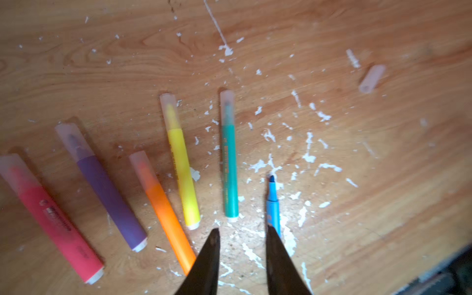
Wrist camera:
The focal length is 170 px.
**Determine how far the end effector tips are from the purple pen at pixel (126, 222).**
The gap is 5.0 inches.

**Fingertips to the yellow pen at pixel (168, 98), what's the distance?**
5.6 inches from the fingertips.

**Tell me the sideways offset of the green pen at pixel (227, 95) relative to the end effector.**
0.5 inches left or so.

**In the wrist camera, up or down from the end effector centerline, how far is the green pen at pixel (227, 95)?**
Go 1.9 inches up.

**What forward distance along the approach axis separates the fingertips from the translucent pen cap at pixel (76, 144)?**
2.9 inches or so.

**Camera view: the orange pen at pixel (140, 161) left or right of the gripper?**
Going by the photo, left.

